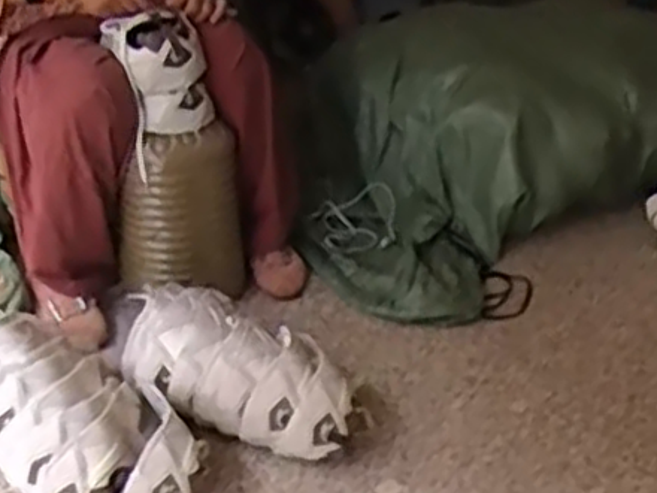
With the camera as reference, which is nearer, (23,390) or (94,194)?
(23,390)

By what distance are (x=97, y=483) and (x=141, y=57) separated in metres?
0.580

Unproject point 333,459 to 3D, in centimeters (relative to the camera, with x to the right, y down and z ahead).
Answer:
(0.7, 28.1, 127.7)

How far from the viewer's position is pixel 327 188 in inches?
75.70

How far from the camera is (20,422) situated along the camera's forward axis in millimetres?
1193

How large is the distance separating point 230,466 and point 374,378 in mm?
258

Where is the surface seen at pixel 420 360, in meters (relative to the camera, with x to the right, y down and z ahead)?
(0.139, 0.173, 1.457)

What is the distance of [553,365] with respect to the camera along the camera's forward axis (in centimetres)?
145.3

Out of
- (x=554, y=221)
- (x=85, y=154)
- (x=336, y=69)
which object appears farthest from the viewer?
(x=336, y=69)

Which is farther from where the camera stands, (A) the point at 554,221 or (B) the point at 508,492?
(A) the point at 554,221

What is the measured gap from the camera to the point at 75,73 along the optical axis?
53.23 inches

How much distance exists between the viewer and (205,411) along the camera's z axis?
4.249 feet

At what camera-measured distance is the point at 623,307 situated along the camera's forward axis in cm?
158.5

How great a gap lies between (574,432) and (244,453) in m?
0.452

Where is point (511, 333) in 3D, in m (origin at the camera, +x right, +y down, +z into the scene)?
(0.289, 0.138, 1.511)

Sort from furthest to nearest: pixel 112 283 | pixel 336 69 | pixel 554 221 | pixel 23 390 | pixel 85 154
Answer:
pixel 336 69 → pixel 554 221 → pixel 112 283 → pixel 85 154 → pixel 23 390

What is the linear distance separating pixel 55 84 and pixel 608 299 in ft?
3.066

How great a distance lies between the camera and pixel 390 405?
1369 mm

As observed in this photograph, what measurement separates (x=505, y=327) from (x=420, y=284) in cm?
15.2

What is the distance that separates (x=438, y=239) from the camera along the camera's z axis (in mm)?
1695

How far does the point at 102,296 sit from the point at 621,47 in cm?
109.6

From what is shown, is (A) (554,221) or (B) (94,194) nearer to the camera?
(B) (94,194)

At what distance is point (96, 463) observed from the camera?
3.762 ft
